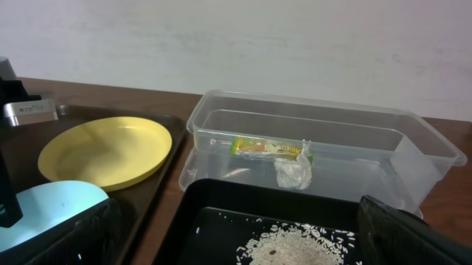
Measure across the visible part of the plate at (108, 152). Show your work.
Actual size ≈ 17.6 cm
Edge pixels: (40, 154), (167, 154)
Size in the image = 167 − 40 = 127 px
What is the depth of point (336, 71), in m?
0.544
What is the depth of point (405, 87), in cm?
54.6
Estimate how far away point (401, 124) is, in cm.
35.6
